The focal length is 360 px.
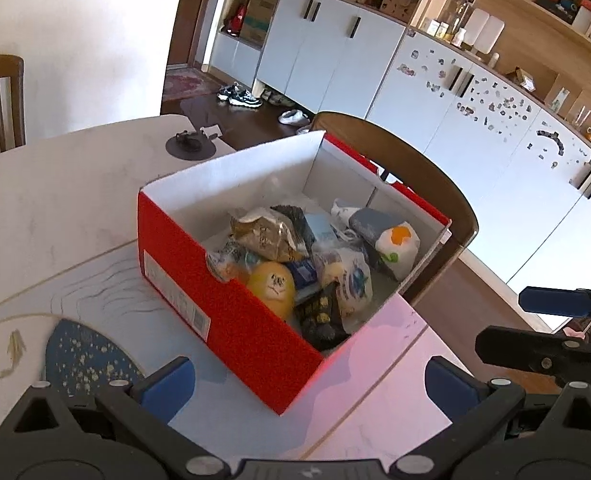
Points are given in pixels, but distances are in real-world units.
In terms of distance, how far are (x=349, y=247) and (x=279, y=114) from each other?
241.5 cm

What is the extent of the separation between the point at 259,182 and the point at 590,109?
1969 mm

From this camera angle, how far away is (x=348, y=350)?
1.204 ft

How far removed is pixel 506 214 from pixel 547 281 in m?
0.441

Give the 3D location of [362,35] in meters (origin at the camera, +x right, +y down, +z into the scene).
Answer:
(0.376, -1.230, 1.864)

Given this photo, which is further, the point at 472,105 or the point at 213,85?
the point at 213,85

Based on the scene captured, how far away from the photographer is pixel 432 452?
5.8cm

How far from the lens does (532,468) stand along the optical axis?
45 millimetres

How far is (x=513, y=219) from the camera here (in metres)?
1.635

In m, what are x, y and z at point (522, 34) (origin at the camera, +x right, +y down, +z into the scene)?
(1.239, -1.201, 1.474)

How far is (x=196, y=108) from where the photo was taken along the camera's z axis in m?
2.352

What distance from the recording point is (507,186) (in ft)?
5.255

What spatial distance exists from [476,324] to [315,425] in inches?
62.45

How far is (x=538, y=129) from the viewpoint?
1.393 metres

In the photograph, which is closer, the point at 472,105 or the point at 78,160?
the point at 78,160

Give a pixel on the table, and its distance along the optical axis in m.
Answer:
[27,223], 0.354 m

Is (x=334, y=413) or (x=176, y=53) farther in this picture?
(x=176, y=53)

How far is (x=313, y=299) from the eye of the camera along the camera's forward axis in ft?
1.161
